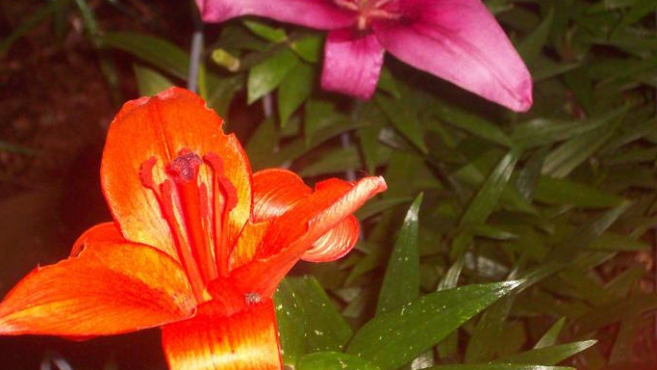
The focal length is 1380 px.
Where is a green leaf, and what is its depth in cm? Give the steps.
Location: (423, 324)
Opposite edges: (350, 353), (518, 281)
Size in the image = sqrt((518 - 350)^2 + (353 - 281)^2) = 183 px
Actual size ≈ 6.8 cm
Depth = focal length * actual size / size in the image = 1380 * 6.8 / 183 = 51.3 cm
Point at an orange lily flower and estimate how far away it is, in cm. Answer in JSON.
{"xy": [189, 251], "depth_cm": 48.9}
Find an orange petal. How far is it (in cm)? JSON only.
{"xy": [96, 294], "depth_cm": 45.3}
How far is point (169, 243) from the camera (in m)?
0.493
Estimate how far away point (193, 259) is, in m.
0.489
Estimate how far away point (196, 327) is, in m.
0.453
